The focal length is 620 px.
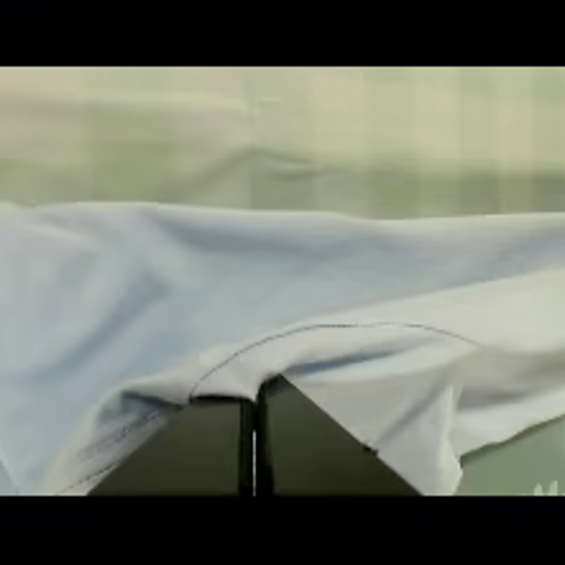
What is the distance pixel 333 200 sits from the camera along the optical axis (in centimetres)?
32.2

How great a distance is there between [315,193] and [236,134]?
0.174ft

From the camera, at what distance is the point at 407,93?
353 mm

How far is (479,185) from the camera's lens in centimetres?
39.3

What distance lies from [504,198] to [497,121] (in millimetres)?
49

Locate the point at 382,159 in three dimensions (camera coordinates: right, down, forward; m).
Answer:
(0.055, -0.068, 0.342)

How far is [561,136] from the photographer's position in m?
0.444

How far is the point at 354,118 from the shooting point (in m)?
0.330

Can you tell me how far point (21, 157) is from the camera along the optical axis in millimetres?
231

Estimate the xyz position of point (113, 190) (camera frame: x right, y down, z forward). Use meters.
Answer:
(-0.070, -0.038, 0.253)

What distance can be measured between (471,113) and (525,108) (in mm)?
57

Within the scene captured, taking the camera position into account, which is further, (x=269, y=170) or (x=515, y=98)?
(x=515, y=98)

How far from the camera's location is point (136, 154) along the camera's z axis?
0.258m

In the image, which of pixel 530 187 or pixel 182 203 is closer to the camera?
pixel 182 203

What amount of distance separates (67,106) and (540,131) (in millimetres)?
324

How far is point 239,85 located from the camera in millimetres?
288

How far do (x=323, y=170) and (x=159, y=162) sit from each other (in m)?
0.091

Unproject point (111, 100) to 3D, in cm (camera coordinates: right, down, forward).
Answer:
(-7.1, -7.5, 25.2)

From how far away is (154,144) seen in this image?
0.263m
